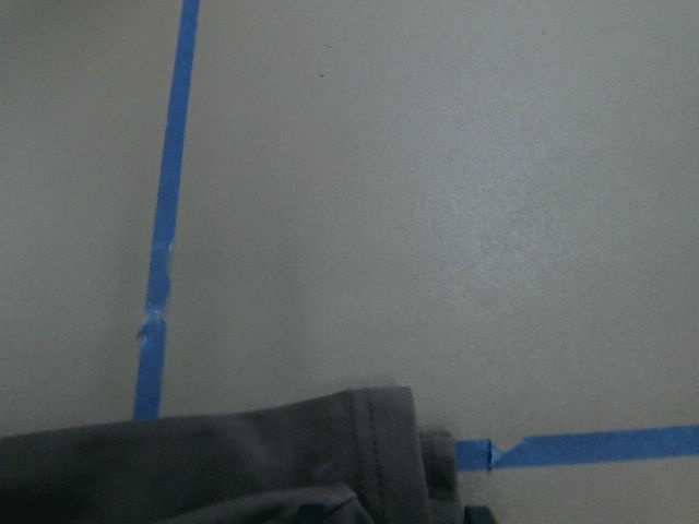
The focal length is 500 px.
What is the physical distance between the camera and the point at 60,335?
0.680 feet

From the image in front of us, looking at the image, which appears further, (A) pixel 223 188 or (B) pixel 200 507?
(A) pixel 223 188

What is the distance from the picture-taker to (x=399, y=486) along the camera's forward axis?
0.539ft

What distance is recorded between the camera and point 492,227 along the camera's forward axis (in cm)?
21.7

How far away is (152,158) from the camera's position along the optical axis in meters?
0.24

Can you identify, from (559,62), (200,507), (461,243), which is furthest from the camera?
(559,62)

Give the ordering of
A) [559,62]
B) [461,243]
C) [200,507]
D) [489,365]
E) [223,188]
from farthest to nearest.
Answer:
[559,62], [223,188], [461,243], [489,365], [200,507]

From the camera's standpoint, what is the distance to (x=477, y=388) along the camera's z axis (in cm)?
18.8

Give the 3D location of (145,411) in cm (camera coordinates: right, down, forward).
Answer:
(-7.8, 5.7, 19.2)

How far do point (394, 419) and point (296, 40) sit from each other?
0.677 feet

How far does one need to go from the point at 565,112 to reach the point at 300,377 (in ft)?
0.57

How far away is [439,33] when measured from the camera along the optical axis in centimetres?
27.1

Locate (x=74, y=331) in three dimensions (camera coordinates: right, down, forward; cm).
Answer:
(-11.4, 2.9, 20.8)

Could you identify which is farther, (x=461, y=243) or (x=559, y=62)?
(x=559, y=62)

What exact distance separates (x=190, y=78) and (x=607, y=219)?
21.6 cm

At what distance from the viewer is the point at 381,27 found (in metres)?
0.28

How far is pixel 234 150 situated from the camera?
0.802 feet

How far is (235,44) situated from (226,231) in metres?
0.12

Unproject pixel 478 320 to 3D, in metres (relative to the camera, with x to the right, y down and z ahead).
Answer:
(0.051, 0.024, 0.199)

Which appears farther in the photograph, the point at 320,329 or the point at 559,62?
the point at 559,62

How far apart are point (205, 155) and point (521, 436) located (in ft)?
0.61

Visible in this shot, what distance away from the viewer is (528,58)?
0.26m

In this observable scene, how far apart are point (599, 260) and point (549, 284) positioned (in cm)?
2.4
